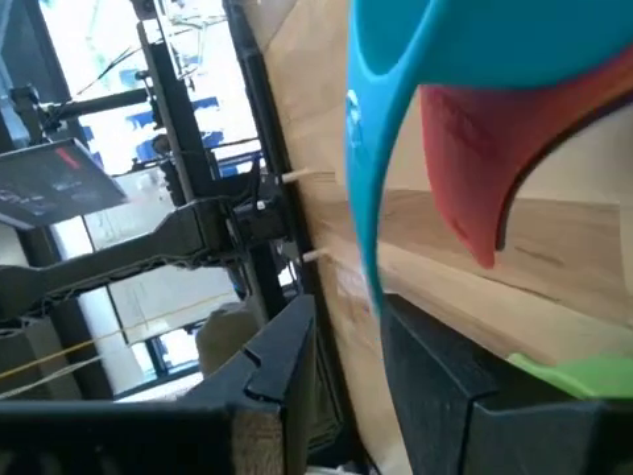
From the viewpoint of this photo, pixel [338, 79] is 13 inches away.
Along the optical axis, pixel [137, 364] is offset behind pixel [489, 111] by 117 inches.
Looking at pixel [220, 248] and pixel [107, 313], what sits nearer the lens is pixel [220, 248].
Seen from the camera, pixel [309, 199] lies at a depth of 21 inches.
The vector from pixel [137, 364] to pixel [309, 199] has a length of 118 inches.
